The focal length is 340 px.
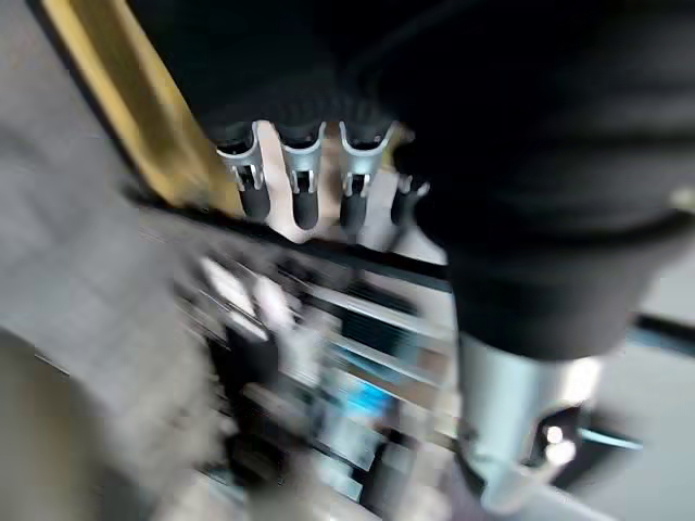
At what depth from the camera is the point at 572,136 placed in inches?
2.87

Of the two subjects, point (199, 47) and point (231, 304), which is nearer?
point (199, 47)

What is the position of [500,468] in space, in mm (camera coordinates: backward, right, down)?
(-196, 85, 109)

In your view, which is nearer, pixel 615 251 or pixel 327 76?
pixel 327 76

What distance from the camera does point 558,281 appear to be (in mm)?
101

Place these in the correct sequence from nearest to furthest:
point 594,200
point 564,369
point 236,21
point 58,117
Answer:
1. point 236,21
2. point 594,200
3. point 564,369
4. point 58,117

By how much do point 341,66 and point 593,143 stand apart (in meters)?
0.056

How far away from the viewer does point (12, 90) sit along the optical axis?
522 millimetres

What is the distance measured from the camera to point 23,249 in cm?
59.5

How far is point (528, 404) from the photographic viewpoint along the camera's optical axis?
0.153 metres

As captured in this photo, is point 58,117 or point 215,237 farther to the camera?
point 215,237

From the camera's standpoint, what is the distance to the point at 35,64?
1.759 ft

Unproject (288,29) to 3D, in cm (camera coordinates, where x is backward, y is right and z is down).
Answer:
(-5.6, -1.1, -4.3)

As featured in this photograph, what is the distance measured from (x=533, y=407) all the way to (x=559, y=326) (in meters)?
0.057

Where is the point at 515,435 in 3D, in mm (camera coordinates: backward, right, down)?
(-171, 82, 78)

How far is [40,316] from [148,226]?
0.883 ft

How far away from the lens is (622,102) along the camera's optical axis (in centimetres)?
6.6

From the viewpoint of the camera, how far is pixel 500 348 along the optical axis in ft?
0.459

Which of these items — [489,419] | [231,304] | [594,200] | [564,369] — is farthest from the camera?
[231,304]

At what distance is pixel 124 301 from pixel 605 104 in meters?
0.918

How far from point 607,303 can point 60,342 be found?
90.0 centimetres

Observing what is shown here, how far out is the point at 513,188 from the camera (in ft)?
0.285

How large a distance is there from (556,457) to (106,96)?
766 millimetres
